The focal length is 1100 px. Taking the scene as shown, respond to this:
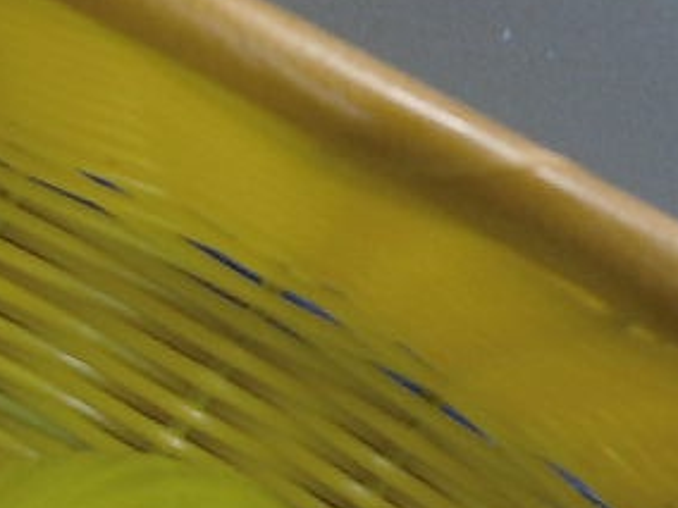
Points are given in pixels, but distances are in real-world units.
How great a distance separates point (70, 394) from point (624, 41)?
106mm

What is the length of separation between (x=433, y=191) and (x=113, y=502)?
0.174 ft

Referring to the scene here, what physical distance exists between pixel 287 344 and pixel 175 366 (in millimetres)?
18

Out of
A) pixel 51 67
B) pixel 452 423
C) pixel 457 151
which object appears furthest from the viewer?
pixel 452 423

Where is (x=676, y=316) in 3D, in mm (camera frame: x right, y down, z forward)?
(36, 7, 118)

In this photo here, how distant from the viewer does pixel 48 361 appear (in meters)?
0.173

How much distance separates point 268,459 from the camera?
0.173 metres

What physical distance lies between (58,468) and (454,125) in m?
0.070

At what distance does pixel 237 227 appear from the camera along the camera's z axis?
0.161 m

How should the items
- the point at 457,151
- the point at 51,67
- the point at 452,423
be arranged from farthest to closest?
the point at 452,423
the point at 51,67
the point at 457,151

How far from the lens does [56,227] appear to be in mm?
172

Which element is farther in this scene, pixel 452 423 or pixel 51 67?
pixel 452 423

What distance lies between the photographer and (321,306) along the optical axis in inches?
6.61

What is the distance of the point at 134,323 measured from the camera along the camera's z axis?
0.173 m

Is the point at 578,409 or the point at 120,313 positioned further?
the point at 120,313

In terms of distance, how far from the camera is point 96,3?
0.115m

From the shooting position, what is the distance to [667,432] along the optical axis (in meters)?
0.144

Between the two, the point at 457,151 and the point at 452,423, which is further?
the point at 452,423

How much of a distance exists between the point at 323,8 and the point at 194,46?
0.071 m

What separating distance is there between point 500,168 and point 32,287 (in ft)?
0.290

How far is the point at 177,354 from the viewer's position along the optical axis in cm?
17.2

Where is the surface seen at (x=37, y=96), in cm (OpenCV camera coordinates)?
(-4.0, -2.1, 14.7)

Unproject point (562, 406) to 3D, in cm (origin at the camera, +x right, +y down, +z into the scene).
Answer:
(3.1, 2.1, 15.5)
